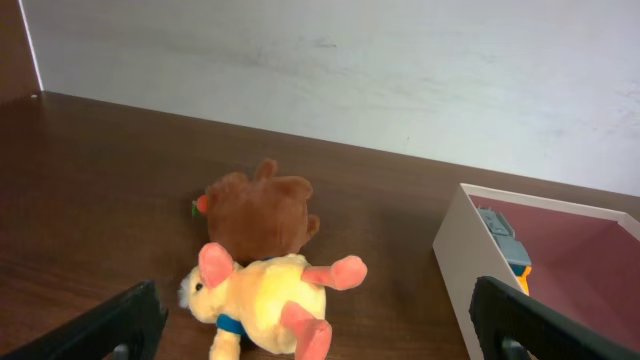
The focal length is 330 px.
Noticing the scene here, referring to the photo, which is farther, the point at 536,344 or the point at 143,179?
the point at 143,179

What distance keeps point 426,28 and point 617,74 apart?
0.333 m

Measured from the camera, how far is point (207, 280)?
24.3 centimetres

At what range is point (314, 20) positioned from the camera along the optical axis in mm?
528

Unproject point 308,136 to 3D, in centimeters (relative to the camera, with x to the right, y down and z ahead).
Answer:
(-2.4, -8.5, 62.8)

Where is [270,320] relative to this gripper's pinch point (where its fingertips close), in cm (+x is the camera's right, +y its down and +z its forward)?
(-3.2, 5.8, 11.8)

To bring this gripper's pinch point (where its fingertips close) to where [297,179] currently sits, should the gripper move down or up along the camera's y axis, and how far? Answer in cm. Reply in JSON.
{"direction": "up", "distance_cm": 3.5}

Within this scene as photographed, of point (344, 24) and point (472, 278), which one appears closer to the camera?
point (472, 278)

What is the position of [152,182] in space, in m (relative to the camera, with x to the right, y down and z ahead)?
(-0.219, 0.003, 0.420)

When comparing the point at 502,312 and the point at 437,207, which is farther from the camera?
the point at 437,207

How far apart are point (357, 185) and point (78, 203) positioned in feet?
1.170

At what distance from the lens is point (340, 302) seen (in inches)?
12.03

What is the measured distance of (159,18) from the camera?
54.1cm

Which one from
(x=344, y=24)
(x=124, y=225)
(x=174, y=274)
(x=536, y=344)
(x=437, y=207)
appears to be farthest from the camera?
(x=344, y=24)

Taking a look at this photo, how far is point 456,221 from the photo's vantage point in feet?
1.160

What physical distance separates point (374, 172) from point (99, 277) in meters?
0.399

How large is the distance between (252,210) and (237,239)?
29 millimetres

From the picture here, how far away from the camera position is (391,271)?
352 millimetres

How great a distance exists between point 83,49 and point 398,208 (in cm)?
61.3

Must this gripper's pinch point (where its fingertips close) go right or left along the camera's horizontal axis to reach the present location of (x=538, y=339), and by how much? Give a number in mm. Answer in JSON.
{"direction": "right", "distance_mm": 47}

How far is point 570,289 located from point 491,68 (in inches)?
14.20

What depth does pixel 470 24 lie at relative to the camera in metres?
0.516

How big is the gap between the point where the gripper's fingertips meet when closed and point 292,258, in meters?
0.163

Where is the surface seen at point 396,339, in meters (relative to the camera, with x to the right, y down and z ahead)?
(0.066, 0.138, 0.281)

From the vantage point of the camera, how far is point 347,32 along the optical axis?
0.533 metres

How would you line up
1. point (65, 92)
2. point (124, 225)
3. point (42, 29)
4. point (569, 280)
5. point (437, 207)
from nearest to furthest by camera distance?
point (124, 225) → point (569, 280) → point (437, 207) → point (42, 29) → point (65, 92)

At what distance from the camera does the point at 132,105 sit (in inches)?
24.39
